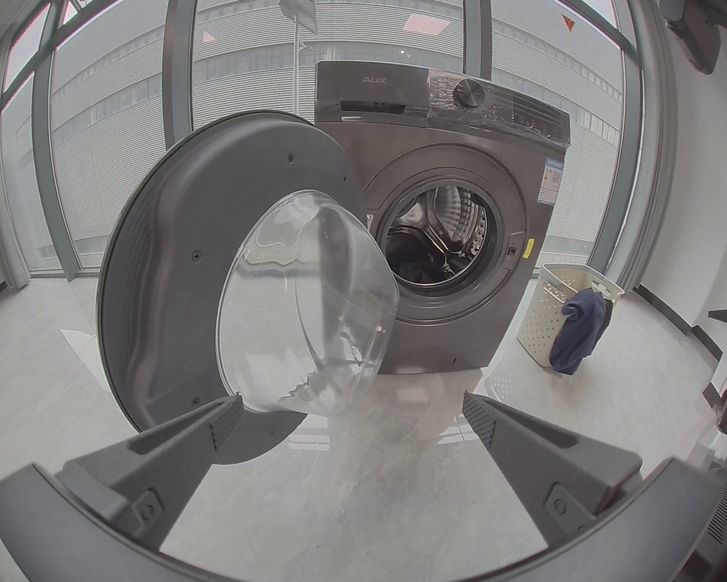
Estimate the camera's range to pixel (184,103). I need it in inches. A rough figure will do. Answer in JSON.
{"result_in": 29}

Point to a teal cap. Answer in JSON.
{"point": null}

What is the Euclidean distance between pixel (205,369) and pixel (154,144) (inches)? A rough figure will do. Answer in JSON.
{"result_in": 53}

